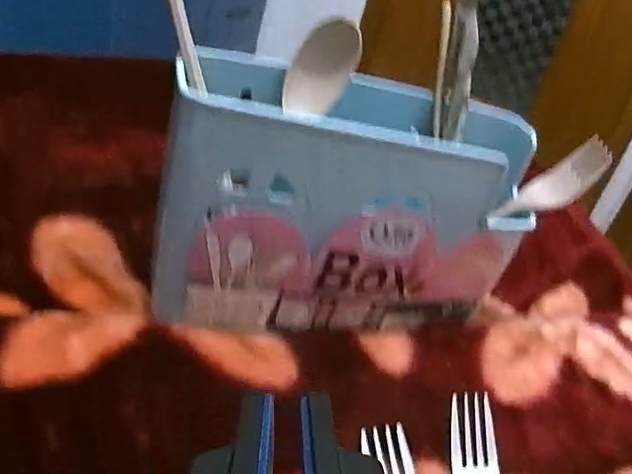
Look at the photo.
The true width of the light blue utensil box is 5 in.
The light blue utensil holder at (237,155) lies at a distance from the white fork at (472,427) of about 6 in.
